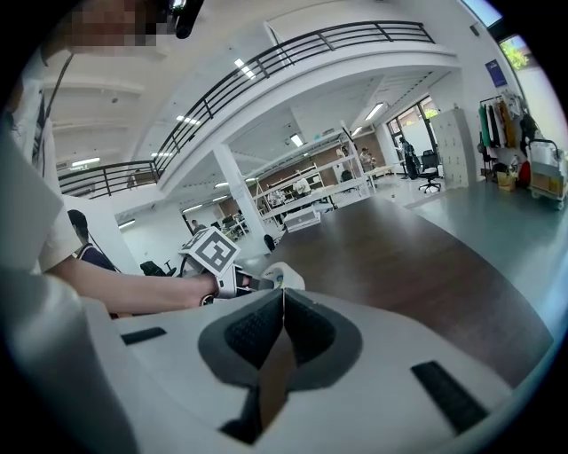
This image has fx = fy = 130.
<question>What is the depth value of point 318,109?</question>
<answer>265.9 cm.</answer>
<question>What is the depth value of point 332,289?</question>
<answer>37.9 cm.</answer>
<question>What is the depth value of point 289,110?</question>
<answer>236.4 cm.</answer>
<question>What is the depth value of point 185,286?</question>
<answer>18.1 cm.</answer>
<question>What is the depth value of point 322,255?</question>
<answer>57.5 cm.</answer>
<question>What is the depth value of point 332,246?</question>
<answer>60.6 cm.</answer>
